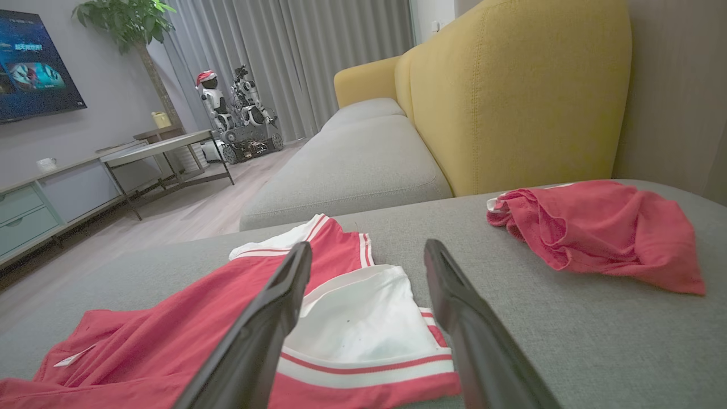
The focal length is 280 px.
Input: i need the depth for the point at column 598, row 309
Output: From the lens, the point at column 598, row 309 is about 22.4 cm away.
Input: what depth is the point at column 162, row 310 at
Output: By my estimate, the point at column 162, row 310 is 29.1 cm from the camera.
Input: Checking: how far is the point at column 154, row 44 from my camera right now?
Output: The point at column 154, row 44 has a depth from the camera of 310.6 cm.
